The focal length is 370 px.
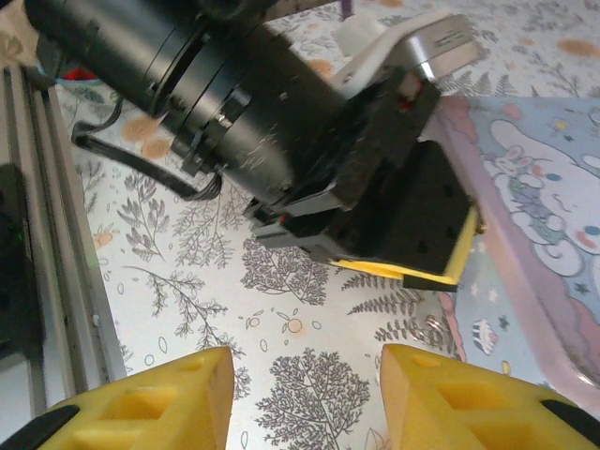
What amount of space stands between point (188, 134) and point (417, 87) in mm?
84

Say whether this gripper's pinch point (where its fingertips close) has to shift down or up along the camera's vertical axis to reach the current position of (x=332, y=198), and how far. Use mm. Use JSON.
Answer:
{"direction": "up", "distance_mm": 43}

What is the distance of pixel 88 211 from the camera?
0.985 ft

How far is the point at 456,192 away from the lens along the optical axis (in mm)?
156

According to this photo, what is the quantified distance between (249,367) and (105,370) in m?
0.092

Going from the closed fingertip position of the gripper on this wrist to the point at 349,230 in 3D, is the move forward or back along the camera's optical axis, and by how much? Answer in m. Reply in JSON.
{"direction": "forward", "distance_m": 0.045}

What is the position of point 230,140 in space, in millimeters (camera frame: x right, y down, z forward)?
(-26, -30, 129)

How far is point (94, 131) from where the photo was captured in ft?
1.196

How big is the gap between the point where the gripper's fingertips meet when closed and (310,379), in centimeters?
12.8

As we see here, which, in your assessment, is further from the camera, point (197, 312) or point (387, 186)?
point (197, 312)

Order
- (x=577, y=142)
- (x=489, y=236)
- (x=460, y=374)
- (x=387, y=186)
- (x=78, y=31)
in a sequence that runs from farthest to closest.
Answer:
(x=577, y=142)
(x=489, y=236)
(x=387, y=186)
(x=78, y=31)
(x=460, y=374)

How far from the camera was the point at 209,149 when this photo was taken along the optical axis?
13.4cm

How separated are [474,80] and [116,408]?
0.434 metres

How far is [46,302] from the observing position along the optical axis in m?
0.248

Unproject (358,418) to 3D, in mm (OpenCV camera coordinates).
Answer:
(30, 104, 196)

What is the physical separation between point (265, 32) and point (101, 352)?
21.5 cm

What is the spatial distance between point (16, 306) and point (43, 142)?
0.649 feet

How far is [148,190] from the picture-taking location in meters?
0.311

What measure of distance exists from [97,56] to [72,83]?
0.275 metres

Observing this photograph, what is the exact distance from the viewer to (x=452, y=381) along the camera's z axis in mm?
71

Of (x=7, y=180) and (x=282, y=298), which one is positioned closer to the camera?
(x=282, y=298)

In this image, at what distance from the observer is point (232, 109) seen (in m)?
0.124

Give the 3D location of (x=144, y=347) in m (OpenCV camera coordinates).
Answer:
(-0.098, 0.076, 0.226)

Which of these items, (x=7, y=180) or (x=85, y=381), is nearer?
(x=85, y=381)

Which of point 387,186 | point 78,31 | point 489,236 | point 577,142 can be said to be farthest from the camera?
point 577,142

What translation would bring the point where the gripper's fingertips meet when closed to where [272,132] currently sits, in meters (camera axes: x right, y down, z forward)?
(-0.012, -0.068, 0.035)

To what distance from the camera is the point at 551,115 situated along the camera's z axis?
0.227 meters
